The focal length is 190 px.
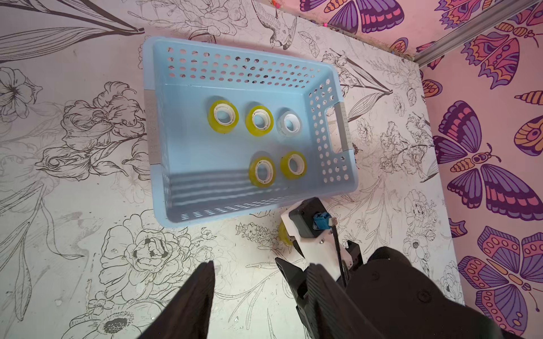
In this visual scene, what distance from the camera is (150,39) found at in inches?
8.77

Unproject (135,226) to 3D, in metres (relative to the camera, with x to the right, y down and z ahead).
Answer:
(-0.169, 0.075, 0.254)

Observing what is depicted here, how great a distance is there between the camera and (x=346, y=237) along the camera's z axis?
38.5 centimetres

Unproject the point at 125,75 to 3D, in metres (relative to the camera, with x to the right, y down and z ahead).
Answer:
(-0.200, -0.126, 0.280)

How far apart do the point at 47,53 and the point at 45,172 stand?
0.148 metres

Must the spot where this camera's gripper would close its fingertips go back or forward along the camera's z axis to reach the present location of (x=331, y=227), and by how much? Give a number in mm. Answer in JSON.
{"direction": "forward", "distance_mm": 101}

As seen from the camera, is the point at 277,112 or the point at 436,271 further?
the point at 436,271

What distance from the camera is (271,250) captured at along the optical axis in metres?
0.321

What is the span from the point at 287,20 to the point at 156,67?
32.4cm

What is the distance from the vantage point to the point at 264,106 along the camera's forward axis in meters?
0.337

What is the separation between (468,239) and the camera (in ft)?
1.786

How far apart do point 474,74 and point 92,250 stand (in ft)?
2.975

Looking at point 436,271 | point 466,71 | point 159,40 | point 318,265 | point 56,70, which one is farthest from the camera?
point 466,71

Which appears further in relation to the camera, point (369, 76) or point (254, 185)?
point (369, 76)

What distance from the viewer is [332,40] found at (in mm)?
466

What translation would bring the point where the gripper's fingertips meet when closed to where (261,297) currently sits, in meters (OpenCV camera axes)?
(-0.002, 0.144, 0.206)

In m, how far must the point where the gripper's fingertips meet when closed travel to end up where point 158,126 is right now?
0.191

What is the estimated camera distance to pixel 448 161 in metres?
0.581

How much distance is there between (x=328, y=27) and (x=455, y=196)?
23.18 inches

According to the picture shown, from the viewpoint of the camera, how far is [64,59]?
0.833ft

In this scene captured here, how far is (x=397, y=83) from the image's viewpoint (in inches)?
21.33

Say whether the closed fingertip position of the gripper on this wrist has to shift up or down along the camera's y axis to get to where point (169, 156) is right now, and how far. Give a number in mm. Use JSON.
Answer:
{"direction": "up", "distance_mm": 64}

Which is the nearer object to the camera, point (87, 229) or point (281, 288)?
point (87, 229)

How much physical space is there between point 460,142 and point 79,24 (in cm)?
89.2

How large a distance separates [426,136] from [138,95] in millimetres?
720

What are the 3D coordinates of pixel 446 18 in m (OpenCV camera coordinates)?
(0.485, -0.363, 0.499)

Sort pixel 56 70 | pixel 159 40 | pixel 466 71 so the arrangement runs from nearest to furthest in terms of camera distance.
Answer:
pixel 159 40 → pixel 56 70 → pixel 466 71
